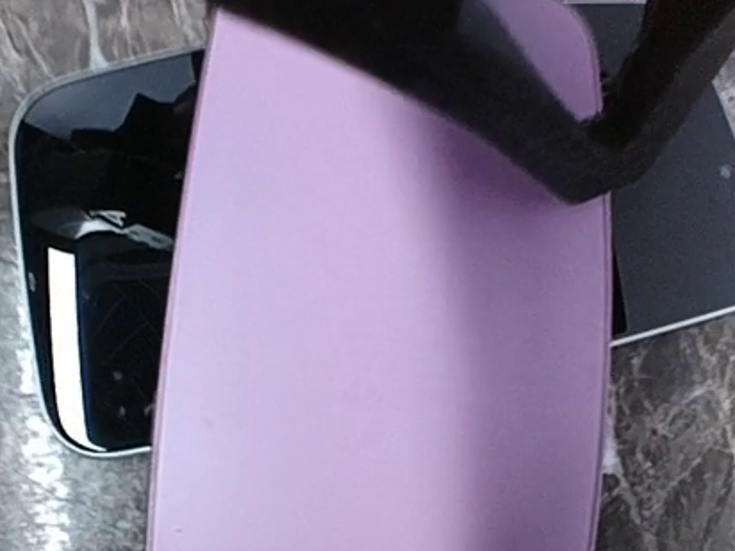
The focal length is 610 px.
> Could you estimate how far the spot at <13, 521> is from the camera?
roughly 9.1 centimetres
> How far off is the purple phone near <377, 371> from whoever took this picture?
roughly 8.7 centimetres
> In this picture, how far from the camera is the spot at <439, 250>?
roughly 9.2 centimetres
